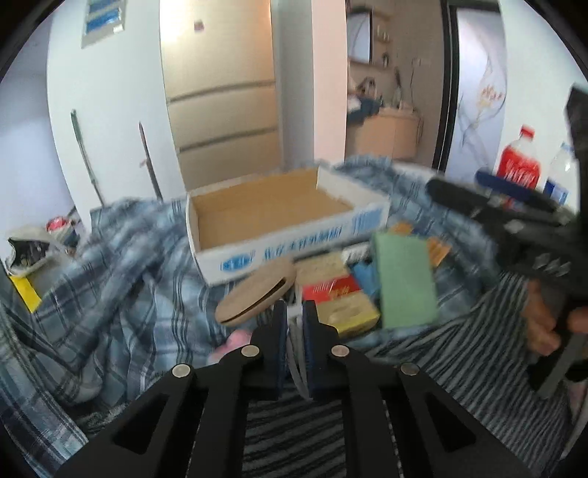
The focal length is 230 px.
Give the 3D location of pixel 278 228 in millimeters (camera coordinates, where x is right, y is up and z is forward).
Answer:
(-22, 28, 312)

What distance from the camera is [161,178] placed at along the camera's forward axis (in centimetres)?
133.1

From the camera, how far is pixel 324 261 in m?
0.229

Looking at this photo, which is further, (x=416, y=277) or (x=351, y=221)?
(x=351, y=221)

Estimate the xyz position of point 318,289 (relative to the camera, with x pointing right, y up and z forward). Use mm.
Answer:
(22, -37, 201)

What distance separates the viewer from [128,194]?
4.131 feet

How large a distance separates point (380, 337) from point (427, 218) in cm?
22.9

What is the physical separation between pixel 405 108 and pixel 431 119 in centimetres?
25.8

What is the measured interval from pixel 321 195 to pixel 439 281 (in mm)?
245

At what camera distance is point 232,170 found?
1.058 m

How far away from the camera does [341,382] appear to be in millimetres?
63

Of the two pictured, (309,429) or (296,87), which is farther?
(296,87)

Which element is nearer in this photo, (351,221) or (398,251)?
(398,251)

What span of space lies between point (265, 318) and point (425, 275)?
0.530 feet

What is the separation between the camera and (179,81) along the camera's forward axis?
681 mm

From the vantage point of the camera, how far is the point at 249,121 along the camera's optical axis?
0.947 metres

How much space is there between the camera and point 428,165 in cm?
173.7

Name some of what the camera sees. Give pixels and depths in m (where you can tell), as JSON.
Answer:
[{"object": "coiled white cable", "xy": [294, 355]}, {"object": "plaid shirt", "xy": [121, 265], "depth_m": 0.228}, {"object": "tan round pouch", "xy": [257, 294], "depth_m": 0.170}, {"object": "empty cardboard box", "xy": [290, 245], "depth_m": 0.230}, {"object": "striped cloth", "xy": [294, 434], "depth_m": 0.098}]
